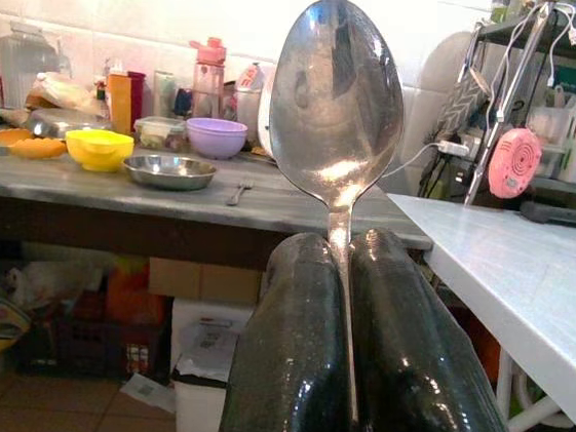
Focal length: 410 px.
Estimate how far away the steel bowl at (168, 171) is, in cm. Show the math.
Physical span ~ 12.8 cm
Edge pixels: (127, 168), (211, 176)
Span in pixels = sqrt((211 - 127)**2 + (176 - 168)**2) = 84 px
Distance = focal length * physical span / span in pixels = 410 * 12.8 / 84 = 62.5 cm
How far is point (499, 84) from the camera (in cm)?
89.4
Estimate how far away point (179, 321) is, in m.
1.132
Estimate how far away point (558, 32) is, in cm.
82.7
